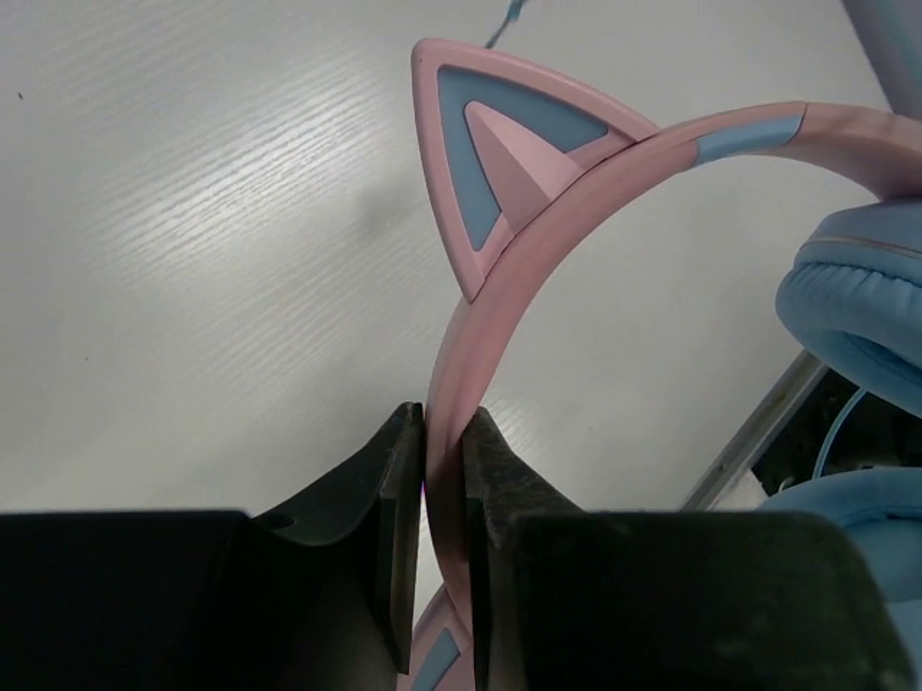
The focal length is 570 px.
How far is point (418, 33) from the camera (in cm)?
33.3
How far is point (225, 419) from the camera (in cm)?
27.9
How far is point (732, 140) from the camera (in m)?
0.12
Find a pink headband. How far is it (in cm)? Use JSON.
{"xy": [555, 195], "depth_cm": 11.9}
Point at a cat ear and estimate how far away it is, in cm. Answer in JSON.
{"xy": [510, 130], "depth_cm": 11.6}
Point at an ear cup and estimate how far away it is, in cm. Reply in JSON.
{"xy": [850, 295], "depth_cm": 13.3}
